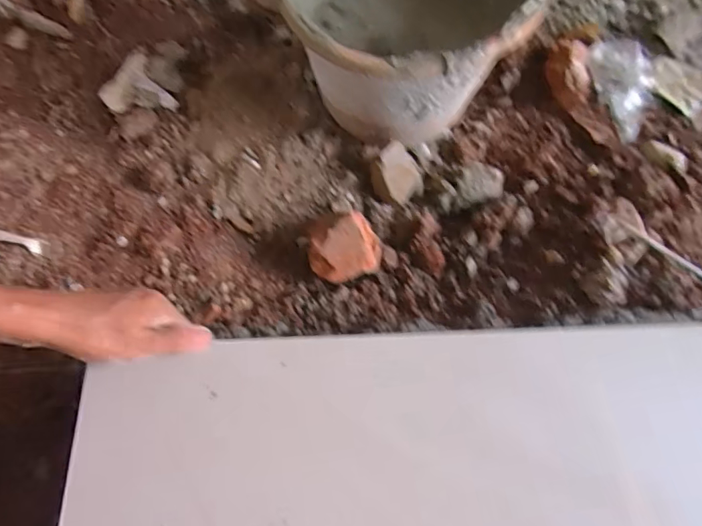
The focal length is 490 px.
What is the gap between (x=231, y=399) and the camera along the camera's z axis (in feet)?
1.31

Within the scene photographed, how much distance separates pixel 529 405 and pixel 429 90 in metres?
0.32

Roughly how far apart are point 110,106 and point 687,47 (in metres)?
0.86

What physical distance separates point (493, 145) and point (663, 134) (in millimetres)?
244

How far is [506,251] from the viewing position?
0.59m

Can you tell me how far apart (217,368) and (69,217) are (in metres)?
0.33

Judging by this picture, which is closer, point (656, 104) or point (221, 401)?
point (221, 401)

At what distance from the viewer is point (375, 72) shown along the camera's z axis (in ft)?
1.49

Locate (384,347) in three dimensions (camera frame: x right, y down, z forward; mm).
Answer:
(30, 75, 429)

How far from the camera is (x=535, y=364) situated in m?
0.44

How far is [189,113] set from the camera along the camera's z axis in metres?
0.63

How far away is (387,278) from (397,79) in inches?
8.65

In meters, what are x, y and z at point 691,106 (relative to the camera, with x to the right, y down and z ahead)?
(0.492, -0.226, 0.694)

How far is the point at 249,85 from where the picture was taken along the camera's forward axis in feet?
2.11

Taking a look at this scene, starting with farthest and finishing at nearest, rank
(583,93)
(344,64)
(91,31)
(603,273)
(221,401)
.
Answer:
1. (91,31)
2. (583,93)
3. (603,273)
4. (344,64)
5. (221,401)

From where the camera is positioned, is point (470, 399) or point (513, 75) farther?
point (513, 75)

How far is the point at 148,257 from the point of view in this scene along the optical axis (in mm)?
553

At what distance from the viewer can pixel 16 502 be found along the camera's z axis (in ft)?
1.40

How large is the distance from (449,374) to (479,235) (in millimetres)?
226

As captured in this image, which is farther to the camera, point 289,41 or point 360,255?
point 289,41

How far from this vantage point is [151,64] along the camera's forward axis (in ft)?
2.07

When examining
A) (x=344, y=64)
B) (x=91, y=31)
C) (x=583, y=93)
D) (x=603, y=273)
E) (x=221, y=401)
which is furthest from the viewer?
(x=91, y=31)

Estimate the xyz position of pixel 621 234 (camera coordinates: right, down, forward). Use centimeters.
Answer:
(31.1, -3.3, 55.3)
